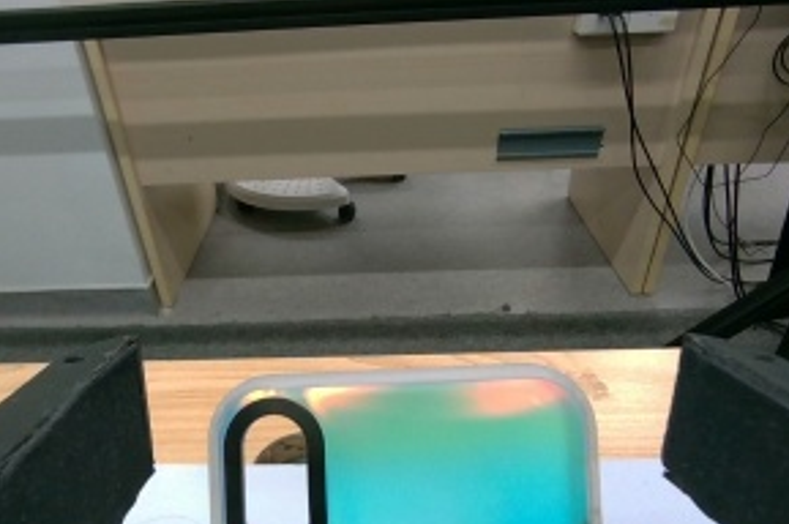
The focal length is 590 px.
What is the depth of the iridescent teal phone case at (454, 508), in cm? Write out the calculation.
Actual span ≈ 7.3 cm
Edges: (214, 508), (596, 508)
Span in pixels = 596 − 214 = 382 px
Distance = focal length × actual span / span in pixels = 590 × 7.3 / 382 = 11.3 cm
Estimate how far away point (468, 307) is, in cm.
144.7
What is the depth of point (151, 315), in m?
1.495
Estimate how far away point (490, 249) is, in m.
1.667
